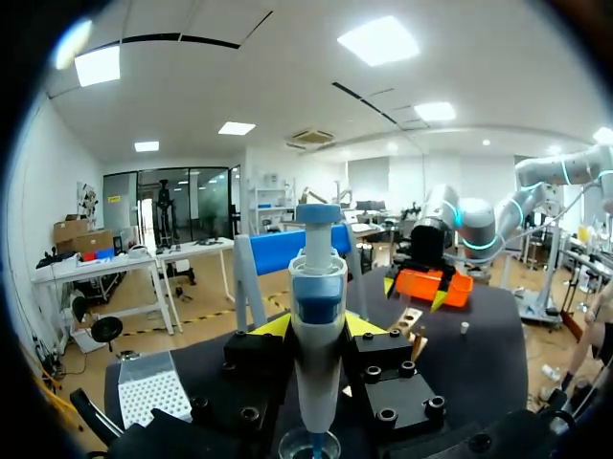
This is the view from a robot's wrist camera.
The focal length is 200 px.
dist the point at (371, 194) to the point at (253, 141) (m): 3.77
dist the point at (241, 76) to the point at (228, 183) (m): 4.34
dist the point at (279, 210) to the point at (250, 262) (m): 4.99
the point at (228, 183)/the point at (250, 262) closer to camera: point at (250, 262)
